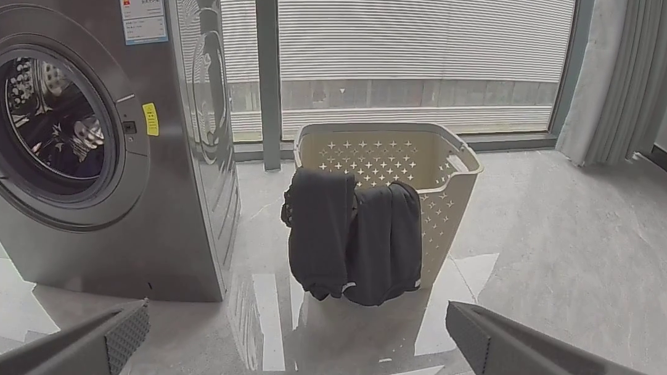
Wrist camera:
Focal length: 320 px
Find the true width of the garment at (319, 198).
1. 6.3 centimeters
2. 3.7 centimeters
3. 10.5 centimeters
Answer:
3
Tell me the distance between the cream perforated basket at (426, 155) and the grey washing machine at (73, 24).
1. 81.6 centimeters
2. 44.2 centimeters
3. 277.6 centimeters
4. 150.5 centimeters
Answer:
1
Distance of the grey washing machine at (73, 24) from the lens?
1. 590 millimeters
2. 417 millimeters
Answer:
2
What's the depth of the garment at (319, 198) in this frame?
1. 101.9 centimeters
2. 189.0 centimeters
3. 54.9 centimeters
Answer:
3
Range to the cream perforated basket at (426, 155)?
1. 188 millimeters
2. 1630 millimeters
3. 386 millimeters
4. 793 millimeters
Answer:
4
